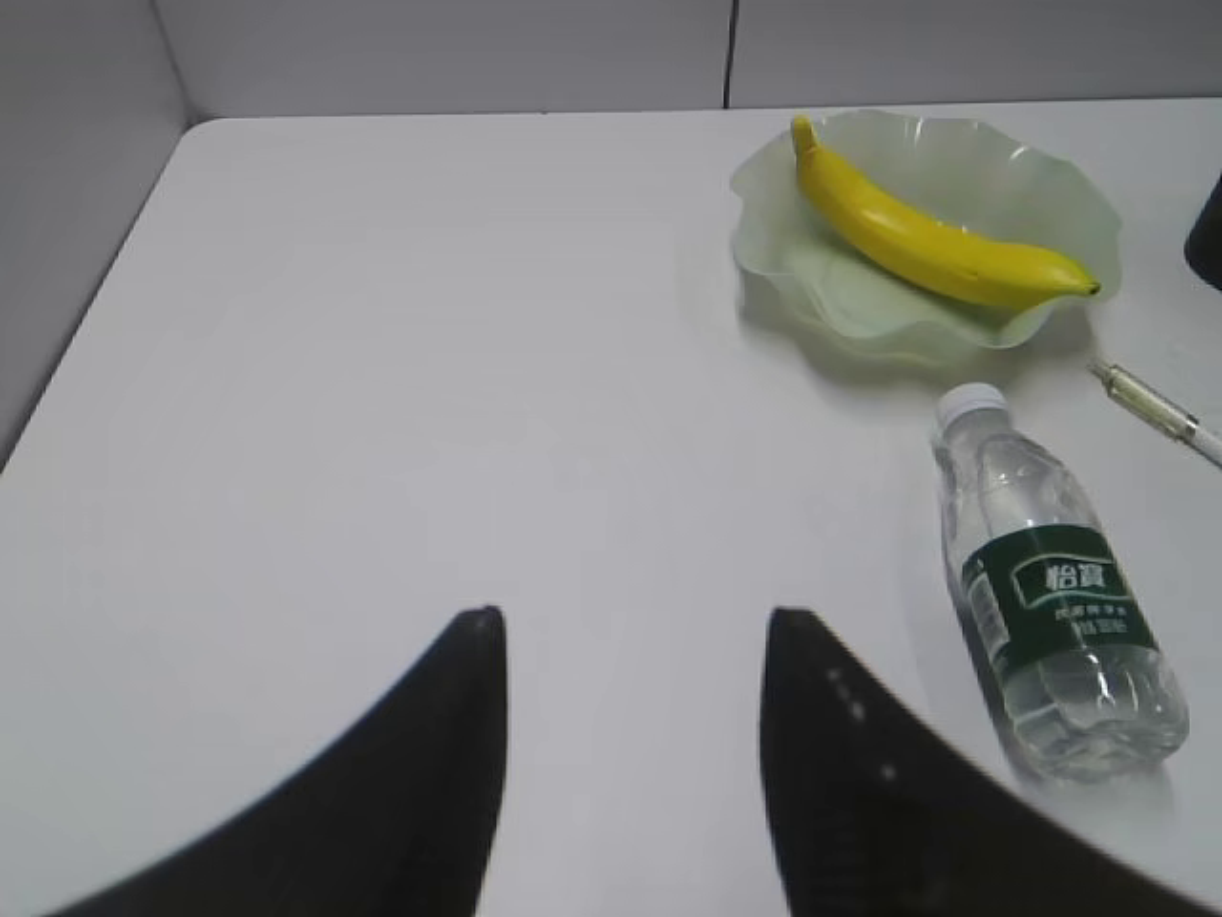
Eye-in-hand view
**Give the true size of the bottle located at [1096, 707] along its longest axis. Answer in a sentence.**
The span of the bottle located at [1096, 707] along its longest direction is 17.5 cm.

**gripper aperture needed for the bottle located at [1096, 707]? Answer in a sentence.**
A grasp on the bottle located at [1096, 707] requires a jaw opening of about 5.5 cm.

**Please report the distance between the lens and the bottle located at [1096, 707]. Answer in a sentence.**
As far as I can tell, the bottle located at [1096, 707] is 32.1 cm from the camera.

